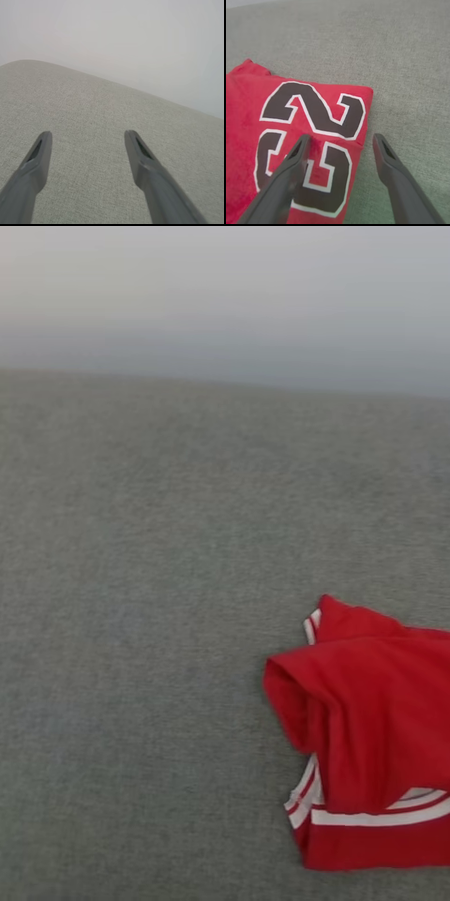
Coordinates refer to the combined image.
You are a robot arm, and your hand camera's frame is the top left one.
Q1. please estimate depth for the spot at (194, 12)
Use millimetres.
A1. 529 millimetres.

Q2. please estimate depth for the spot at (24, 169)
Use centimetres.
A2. 7.5 centimetres.

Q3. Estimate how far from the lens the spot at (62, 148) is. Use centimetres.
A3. 23.8 centimetres.

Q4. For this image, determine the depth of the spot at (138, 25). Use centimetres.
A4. 55.4 centimetres.

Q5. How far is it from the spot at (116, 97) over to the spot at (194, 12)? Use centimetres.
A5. 35.5 centimetres.

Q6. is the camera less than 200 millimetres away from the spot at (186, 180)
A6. No.

